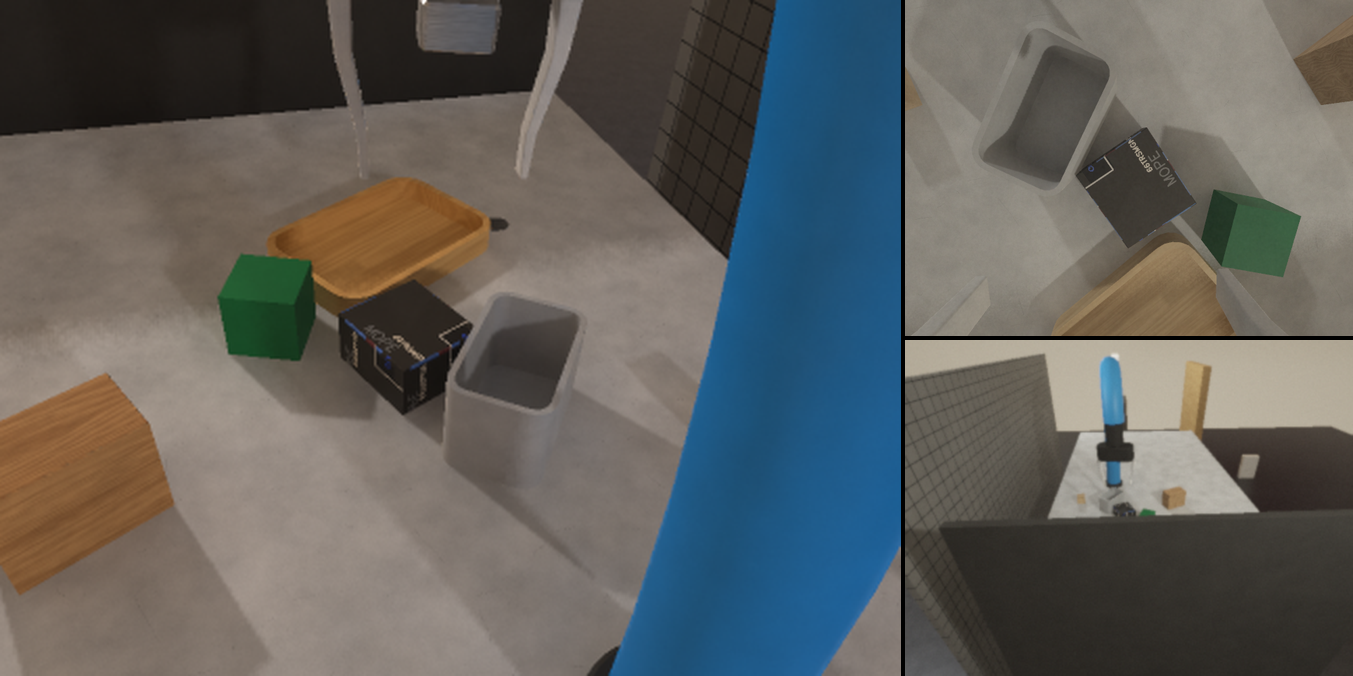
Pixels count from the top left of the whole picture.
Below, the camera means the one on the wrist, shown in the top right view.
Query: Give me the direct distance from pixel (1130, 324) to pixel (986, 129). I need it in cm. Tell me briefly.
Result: Between pixel (1130, 324) and pixel (986, 129), the distance is 23.4 cm.
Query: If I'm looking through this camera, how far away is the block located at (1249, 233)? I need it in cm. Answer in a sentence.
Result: Looking through the camera, the block located at (1249, 233) is about 21.1 cm away.
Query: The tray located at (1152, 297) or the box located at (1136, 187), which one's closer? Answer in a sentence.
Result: Comparing the box located at (1136, 187) and the tray located at (1152, 297), the smaller distance from the camera belongs to the box.
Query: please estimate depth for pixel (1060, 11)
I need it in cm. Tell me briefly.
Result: The depth of pixel (1060, 11) is 23.3 cm.
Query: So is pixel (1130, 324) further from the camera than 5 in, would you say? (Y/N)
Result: Y
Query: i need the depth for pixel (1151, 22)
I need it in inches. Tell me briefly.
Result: Measured from the camera, pixel (1151, 22) is 9.3 in away.
